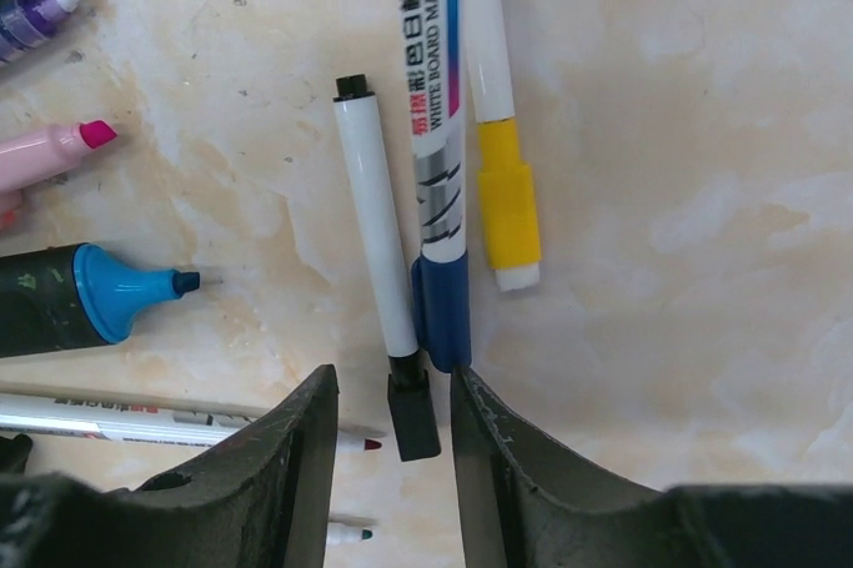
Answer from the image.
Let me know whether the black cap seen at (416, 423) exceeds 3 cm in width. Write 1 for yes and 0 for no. 0
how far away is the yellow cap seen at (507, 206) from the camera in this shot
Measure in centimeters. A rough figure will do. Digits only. 13
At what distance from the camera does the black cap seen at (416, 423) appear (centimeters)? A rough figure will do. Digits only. 15
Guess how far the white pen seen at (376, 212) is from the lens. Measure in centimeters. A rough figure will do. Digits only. 13
